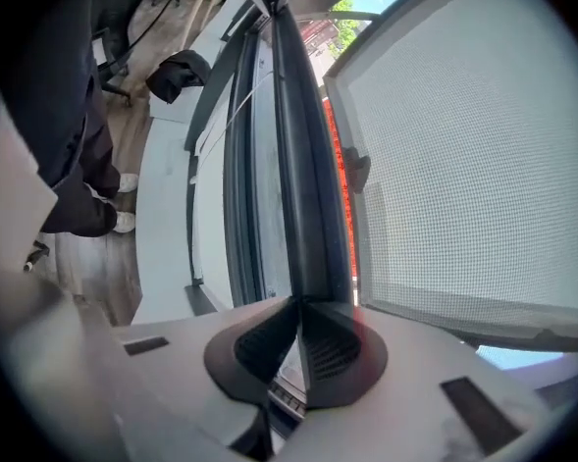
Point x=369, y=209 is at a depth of 360 mm.
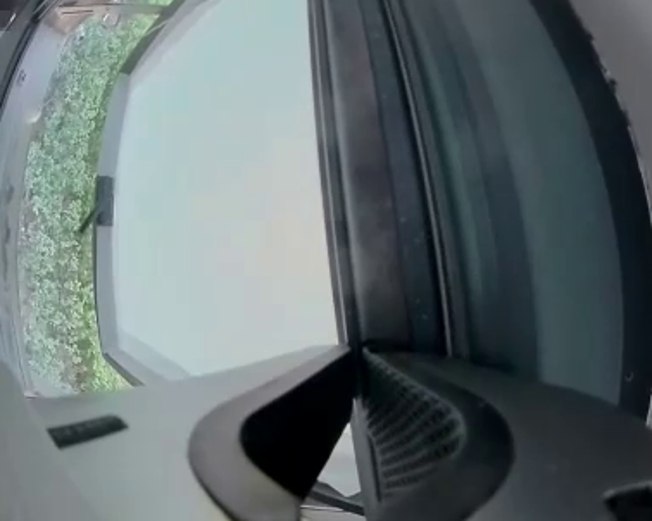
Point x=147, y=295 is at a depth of 453 mm.
